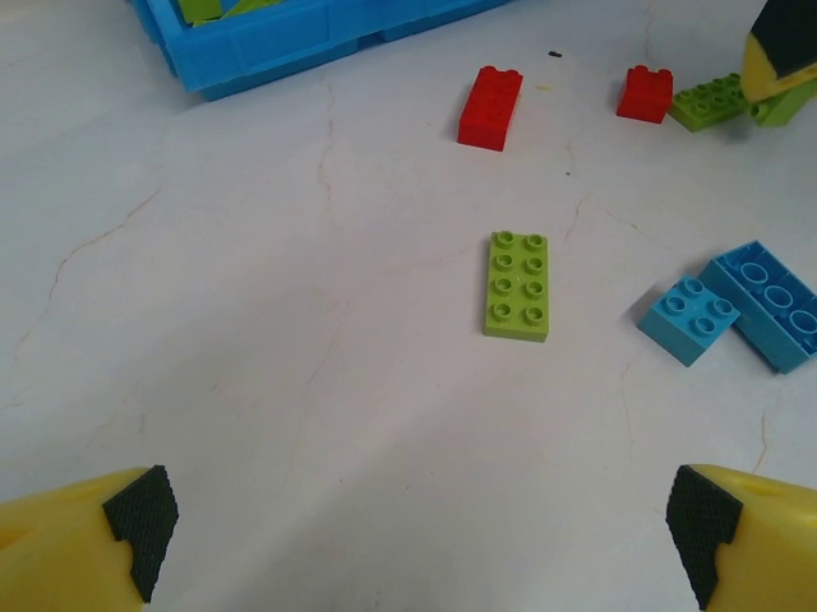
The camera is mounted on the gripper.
the green lego located at [517, 258] breadth - 3.0 centimeters
breadth of the small blue brick located at [691, 318] - 3.6 centimeters
the green lego located at [517, 258] camera range - 27.3 centimeters
Euclidean distance the green lego located at [517, 258] to the small blue brick located at [691, 318] - 9.0 centimeters
the green brick located at [775, 111] vs the small blue brick located at [691, 318] farther - The green brick
